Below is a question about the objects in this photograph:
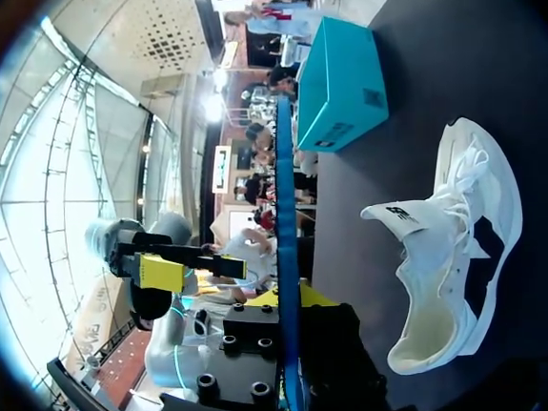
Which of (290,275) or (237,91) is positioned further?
(237,91)

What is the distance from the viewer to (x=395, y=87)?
306 millimetres

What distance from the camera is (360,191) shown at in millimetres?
488

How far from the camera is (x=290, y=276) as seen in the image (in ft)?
0.23

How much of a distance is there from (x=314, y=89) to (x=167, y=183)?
6.26 meters

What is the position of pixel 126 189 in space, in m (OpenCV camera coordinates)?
(-3.940, -0.456, 4.262)

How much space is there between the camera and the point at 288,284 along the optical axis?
0.232 feet

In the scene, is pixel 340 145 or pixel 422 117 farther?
pixel 340 145

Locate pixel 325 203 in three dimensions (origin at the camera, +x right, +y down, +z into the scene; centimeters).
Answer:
(20.8, -0.8, 79.5)

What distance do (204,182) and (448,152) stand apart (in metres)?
7.20

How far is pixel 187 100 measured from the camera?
206.24 inches

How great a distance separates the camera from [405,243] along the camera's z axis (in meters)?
0.10

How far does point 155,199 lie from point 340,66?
6399 mm

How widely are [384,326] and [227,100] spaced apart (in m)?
6.99

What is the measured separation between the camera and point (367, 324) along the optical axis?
0.39m

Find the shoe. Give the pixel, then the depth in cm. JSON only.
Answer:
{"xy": [455, 264], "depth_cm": 10.5}

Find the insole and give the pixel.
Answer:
(285, 245)

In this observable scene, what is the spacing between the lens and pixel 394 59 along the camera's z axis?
0.941ft

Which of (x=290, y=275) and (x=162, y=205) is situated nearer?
(x=290, y=275)
